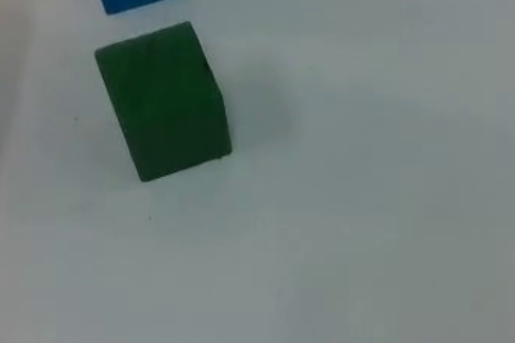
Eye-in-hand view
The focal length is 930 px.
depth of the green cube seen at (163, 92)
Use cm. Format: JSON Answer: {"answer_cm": 43.0}
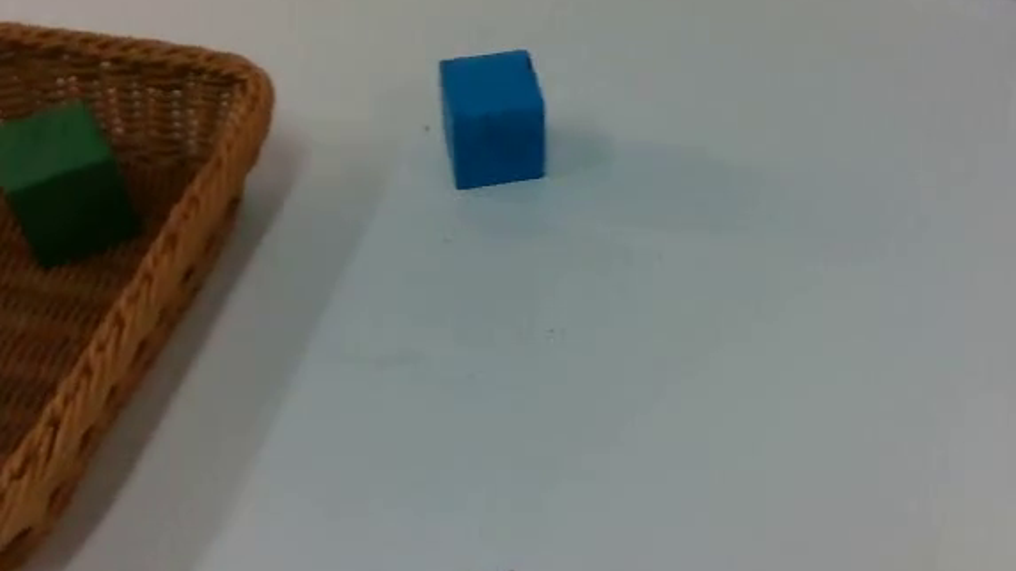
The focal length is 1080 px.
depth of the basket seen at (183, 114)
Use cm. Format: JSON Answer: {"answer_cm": 56.0}
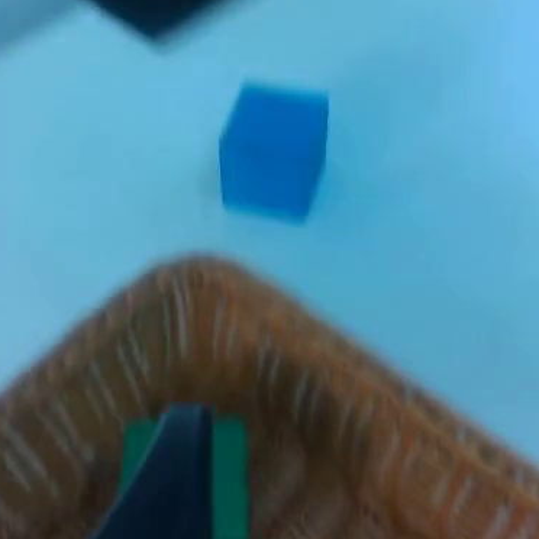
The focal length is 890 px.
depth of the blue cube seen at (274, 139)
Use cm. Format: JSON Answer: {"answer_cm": 47.6}
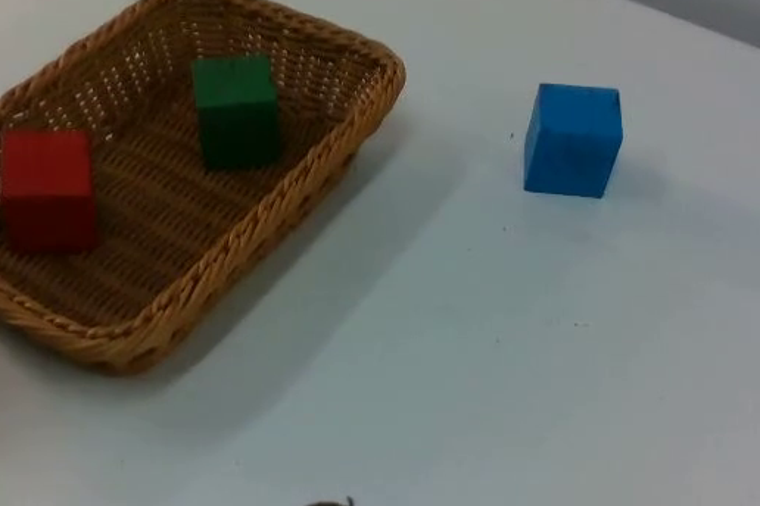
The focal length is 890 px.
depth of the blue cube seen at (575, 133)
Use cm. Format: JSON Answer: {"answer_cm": 53.9}
